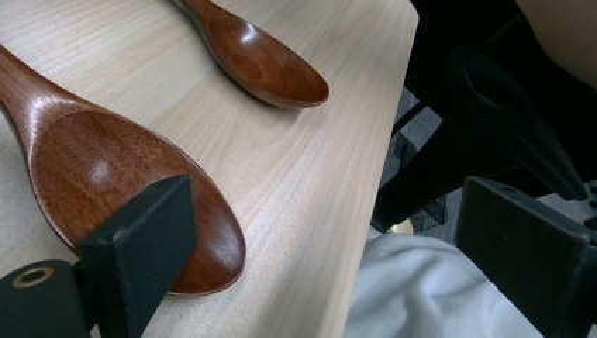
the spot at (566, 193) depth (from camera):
34.3 cm
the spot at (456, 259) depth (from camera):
25.5 cm
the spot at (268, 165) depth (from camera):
13.5 cm
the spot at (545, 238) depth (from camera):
6.7 cm
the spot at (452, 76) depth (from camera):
29.7 cm
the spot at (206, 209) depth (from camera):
9.1 cm
